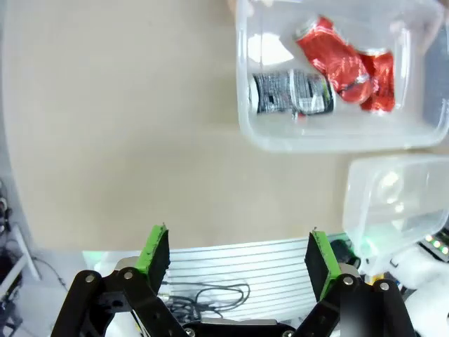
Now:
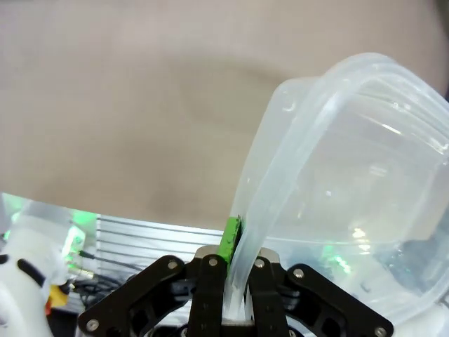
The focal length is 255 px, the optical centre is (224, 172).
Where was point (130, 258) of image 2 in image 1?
[195, 278]
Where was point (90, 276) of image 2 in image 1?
[167, 299]
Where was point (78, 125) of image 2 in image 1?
[138, 197]
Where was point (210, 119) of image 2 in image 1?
[225, 172]
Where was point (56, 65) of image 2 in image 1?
[110, 162]
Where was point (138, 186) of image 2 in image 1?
[189, 226]
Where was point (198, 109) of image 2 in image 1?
[215, 167]
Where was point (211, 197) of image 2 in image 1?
[241, 222]
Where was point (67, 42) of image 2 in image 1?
[112, 145]
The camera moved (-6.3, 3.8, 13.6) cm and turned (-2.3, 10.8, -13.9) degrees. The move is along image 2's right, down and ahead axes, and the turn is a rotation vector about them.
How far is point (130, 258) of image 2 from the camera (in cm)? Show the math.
Same point in image 1: (195, 278)
Lens distortion: too large to triangulate
Depth by eye ~ 54.8 cm
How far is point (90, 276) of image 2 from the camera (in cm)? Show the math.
Same point in image 1: (167, 299)
Lens distortion: too large to triangulate
Depth by eye ~ 47.4 cm
